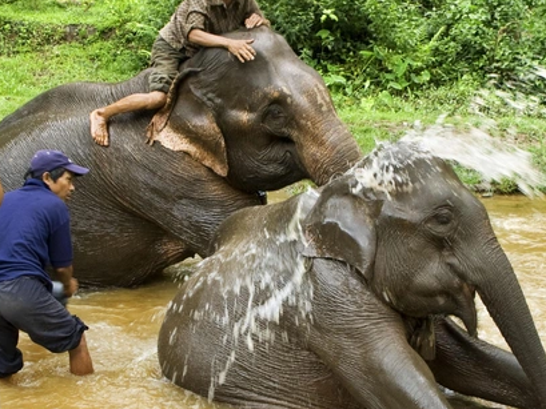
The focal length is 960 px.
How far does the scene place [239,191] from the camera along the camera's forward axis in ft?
21.5

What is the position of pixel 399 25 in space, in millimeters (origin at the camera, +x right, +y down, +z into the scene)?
(1695, -2392, 12951)

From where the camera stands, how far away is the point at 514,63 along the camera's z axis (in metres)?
12.9

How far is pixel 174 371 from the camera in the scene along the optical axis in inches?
200

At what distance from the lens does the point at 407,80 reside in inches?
500

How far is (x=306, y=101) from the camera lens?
6.01 metres

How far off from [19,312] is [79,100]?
2.47 m

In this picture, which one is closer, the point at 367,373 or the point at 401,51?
the point at 367,373

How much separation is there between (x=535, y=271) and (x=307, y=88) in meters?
2.37

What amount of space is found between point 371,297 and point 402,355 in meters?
0.30

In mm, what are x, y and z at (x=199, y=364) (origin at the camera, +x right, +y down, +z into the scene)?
(-379, 827, 4930)

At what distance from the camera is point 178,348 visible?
5.06 m

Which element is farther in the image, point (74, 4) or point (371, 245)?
point (74, 4)

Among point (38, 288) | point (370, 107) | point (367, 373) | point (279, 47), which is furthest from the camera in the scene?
point (370, 107)

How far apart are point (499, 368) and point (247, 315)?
126 centimetres

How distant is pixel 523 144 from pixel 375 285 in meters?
6.40

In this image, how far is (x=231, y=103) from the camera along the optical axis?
628cm

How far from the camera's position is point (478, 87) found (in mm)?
12551

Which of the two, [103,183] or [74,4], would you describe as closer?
[103,183]

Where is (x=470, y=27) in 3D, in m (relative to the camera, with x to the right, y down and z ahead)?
(2.72, -2.44, 13.33)

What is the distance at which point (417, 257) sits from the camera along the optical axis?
4193 mm

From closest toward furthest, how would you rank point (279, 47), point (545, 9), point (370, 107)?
point (279, 47) < point (370, 107) < point (545, 9)

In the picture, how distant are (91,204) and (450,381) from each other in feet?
9.97
